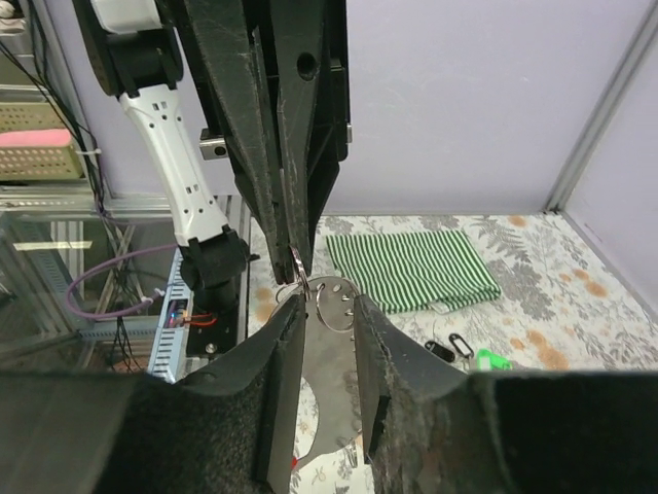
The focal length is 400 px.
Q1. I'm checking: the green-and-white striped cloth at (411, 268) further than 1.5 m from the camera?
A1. no

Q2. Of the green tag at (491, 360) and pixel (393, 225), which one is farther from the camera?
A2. pixel (393, 225)

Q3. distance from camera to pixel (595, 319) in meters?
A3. 0.69 m

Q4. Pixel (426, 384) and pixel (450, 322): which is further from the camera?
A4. pixel (450, 322)

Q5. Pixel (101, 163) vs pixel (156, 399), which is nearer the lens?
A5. pixel (156, 399)

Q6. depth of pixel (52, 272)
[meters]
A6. 0.68 m

